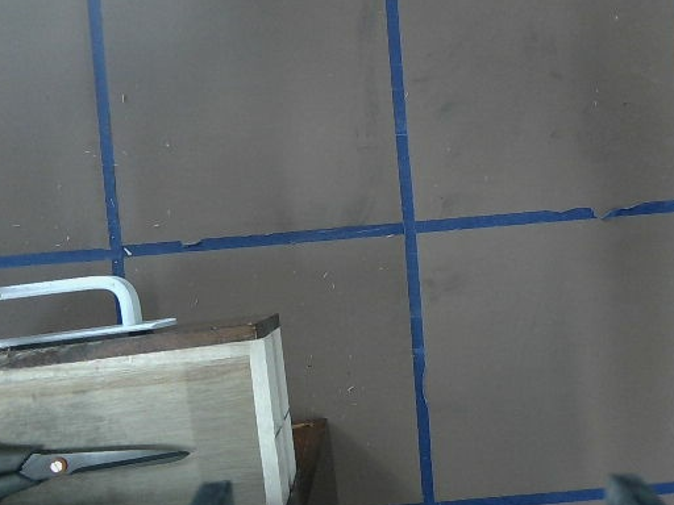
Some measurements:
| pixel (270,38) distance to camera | 20.1 in |
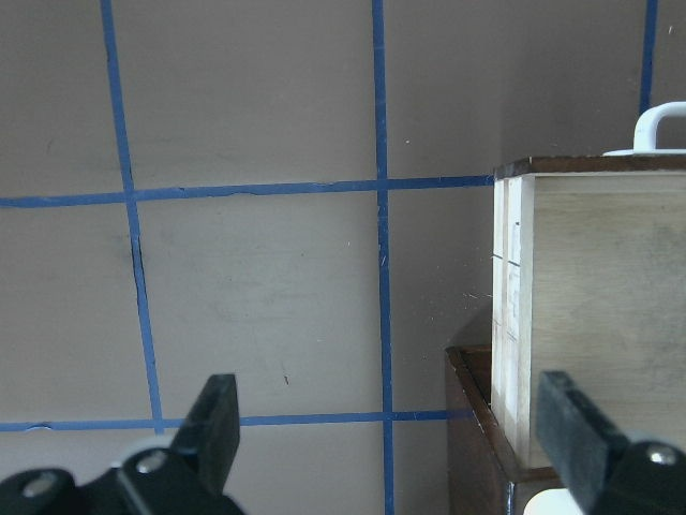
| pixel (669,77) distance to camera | 17.5 in |
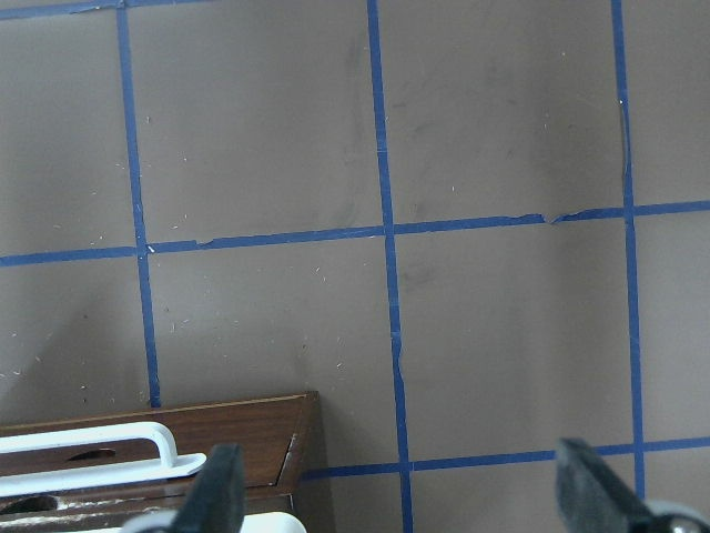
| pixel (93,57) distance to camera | 19.6 in |
